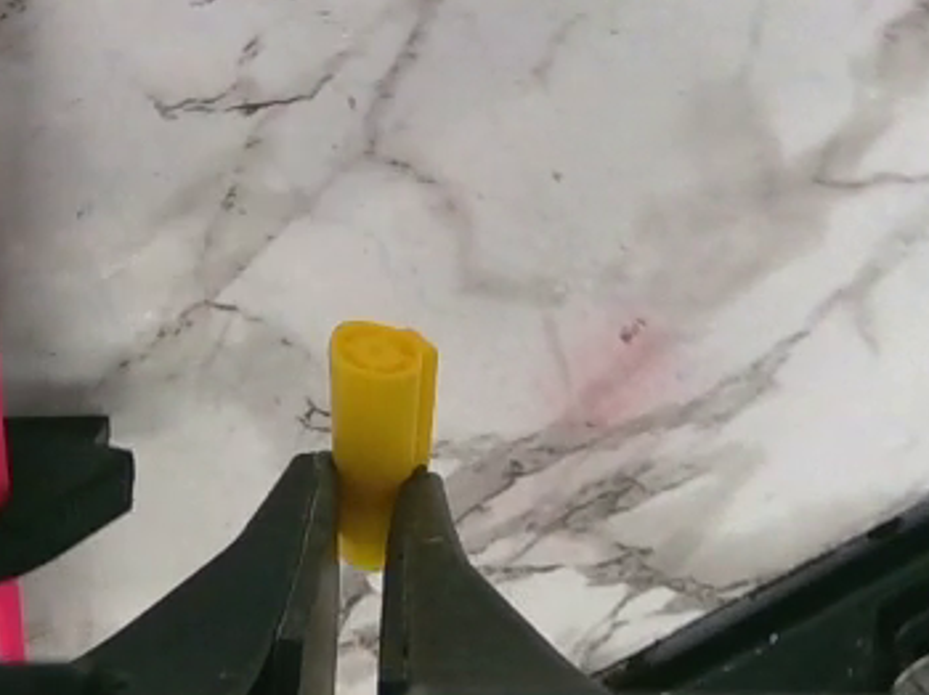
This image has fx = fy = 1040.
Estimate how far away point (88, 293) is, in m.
0.19
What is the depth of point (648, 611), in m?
0.28
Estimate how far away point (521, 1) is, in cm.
18.1
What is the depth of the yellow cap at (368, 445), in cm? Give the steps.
True size ≈ 1.3 cm
Opposite edges: (333, 445), (431, 445)
Size in pixels = 431 - 333 = 98 px
Depth = focal length * true size / size in pixels = 1040 * 1.3 / 98 = 13.8 cm
